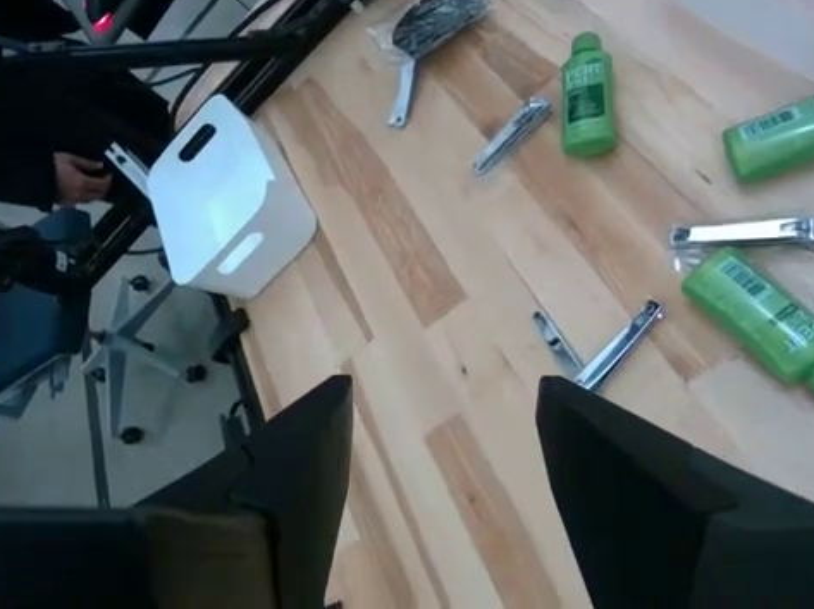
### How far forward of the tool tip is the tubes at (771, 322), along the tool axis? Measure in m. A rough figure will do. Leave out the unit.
0.19

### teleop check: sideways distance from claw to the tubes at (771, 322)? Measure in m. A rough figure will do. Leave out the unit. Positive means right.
0.20

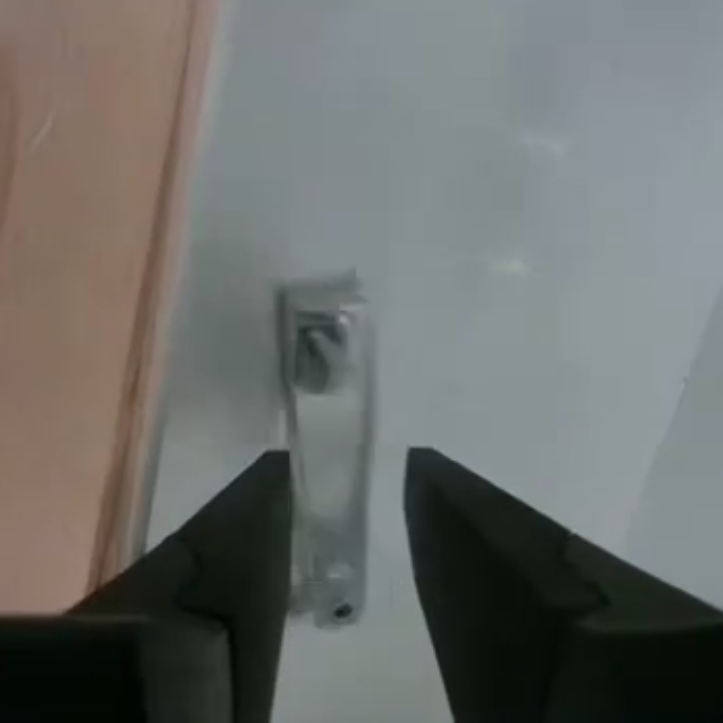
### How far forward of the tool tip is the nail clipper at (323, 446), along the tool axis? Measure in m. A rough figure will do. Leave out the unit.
0.03

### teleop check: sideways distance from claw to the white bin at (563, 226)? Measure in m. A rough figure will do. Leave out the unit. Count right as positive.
0.04

